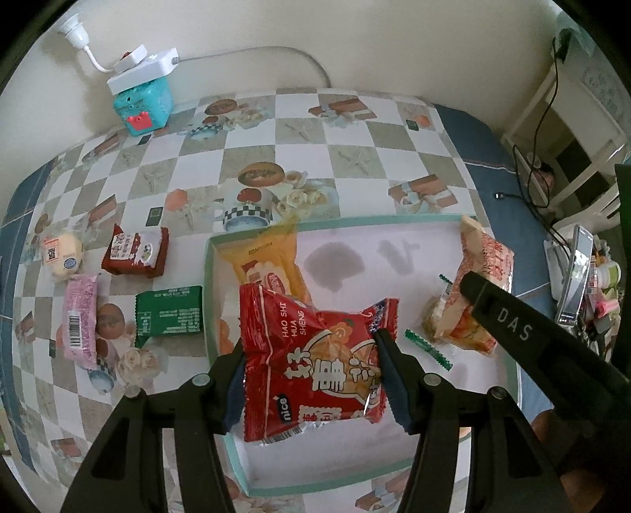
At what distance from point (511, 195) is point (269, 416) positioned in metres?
0.46

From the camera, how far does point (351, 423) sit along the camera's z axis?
184 mm

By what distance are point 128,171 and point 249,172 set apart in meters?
0.20

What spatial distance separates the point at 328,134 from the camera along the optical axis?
0.29 meters

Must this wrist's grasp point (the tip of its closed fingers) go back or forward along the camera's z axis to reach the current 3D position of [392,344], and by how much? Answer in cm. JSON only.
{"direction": "back", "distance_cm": 3.5}

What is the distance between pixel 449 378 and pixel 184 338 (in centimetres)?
26.4

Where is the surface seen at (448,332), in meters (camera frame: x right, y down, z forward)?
(0.094, 0.043, 0.147)

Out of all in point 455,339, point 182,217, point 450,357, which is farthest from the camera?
point 182,217

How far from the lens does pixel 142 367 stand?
18.2cm

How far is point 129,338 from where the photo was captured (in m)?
0.19

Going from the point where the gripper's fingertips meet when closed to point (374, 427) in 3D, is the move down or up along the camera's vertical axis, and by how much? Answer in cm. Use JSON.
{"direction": "down", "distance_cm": 10.8}

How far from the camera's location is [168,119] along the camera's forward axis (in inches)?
11.44

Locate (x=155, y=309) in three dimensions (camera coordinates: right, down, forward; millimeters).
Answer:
(-141, 34, 179)

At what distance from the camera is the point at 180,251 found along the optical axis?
8.77 inches

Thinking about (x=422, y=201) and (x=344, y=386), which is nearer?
(x=344, y=386)

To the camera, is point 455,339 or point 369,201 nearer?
point 455,339

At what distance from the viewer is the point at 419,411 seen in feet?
0.20

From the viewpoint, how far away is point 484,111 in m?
0.36

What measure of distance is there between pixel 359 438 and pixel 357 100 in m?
0.45

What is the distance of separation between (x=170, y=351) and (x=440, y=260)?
29.5cm

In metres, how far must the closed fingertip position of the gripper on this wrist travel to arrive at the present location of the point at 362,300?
0.10

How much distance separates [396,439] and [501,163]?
491mm

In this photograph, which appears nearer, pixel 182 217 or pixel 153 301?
pixel 153 301

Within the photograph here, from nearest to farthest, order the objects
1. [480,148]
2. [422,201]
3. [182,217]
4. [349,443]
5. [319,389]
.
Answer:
[319,389], [349,443], [182,217], [422,201], [480,148]

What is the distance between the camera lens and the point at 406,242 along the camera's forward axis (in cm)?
24.6

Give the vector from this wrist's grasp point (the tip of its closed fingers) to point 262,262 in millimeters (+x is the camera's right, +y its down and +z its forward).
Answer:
(-38, -41, 44)

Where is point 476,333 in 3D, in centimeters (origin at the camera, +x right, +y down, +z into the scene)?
(11.4, 4.4, 13.9)
